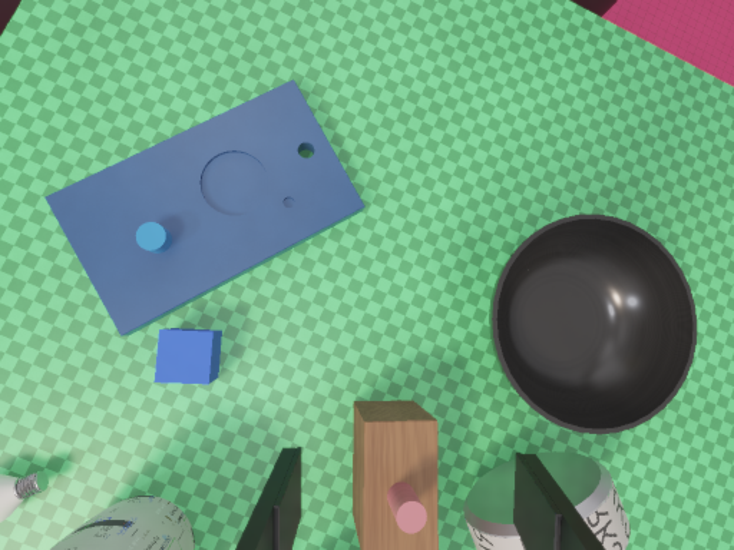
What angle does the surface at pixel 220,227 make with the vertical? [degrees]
90
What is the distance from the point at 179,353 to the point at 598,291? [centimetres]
27
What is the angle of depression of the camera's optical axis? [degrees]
81
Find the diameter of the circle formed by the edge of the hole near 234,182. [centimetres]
4
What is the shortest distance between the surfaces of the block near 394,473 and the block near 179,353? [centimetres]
9
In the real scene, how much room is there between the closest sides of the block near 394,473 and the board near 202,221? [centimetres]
11
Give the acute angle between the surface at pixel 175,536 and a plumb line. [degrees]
5
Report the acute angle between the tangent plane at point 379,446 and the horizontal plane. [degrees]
0
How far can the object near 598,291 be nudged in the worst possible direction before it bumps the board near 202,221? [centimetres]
9
